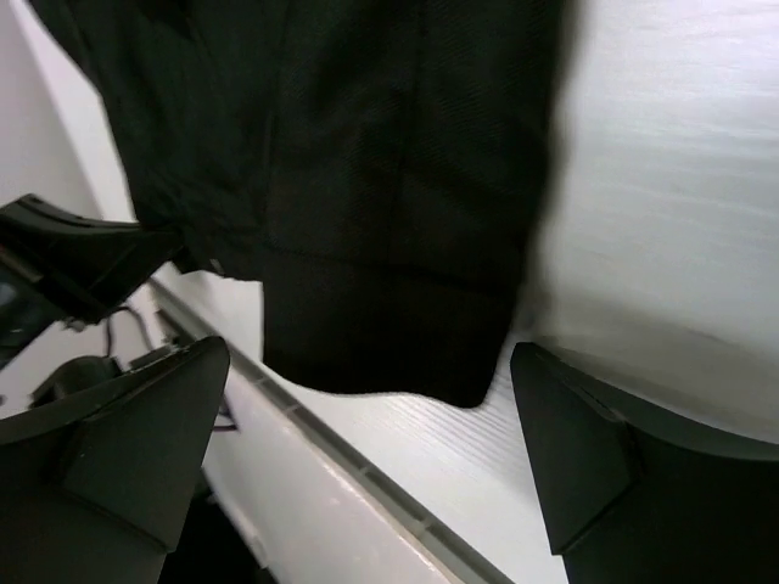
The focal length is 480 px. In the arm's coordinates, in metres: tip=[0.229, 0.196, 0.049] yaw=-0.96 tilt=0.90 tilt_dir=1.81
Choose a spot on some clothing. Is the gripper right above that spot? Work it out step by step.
Clothing: pixel (365, 183)
Going straight down, the gripper lands at: (369, 352)
Gap right in the picture ≈ -0.003 m
Gap up in the picture ≈ 0.053 m
Picture right, in the arm's axes = (cos(yaw), sin(yaw)) = (cos(-0.96), sin(-0.96)) = (0.574, -0.819)
Picture up, in the arm's axes = (-sin(yaw), cos(yaw)) = (0.819, 0.574)
Move = gap right × picture right + gap up × picture up = -0.003 × (0.574, -0.819) + 0.053 × (0.819, 0.574) = (0.042, 0.033) m
New position = tip + move = (0.229, 0.196) + (0.042, 0.033) = (0.271, 0.229) m
Length of the move = √(0.042² + 0.033²) = 0.053 m
Lined up (within 0.02 m)? 0.053 ≥ 0.02, so no
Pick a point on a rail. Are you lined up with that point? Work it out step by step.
Rail: pixel (377, 483)
Going straight down, the gripper lands at: (369, 352)
Gap right in the picture ≈ -0.057 m
Gap up in the picture ≈ -0.177 m
Picture right, in the arm's axes = (cos(yaw), sin(yaw)) = (cos(-0.96), sin(-0.96)) = (0.574, -0.819)
Picture up, in the arm's axes = (-sin(yaw), cos(yaw)) = (0.819, 0.574)
Move = gap right × picture right + gap up × picture up = -0.057 × (0.574, -0.819) + (-0.177) × (0.819, 0.574) = (-0.178, -0.055) m
New position = tip + move = (0.229, 0.196) + (-0.178, -0.055) = (0.051, 0.141) m
Length of the move = √((-0.178)² + (-0.055)²) = 0.186 m
Lined up (within 0.02 m)? 0.186 ≥ 0.02, so no
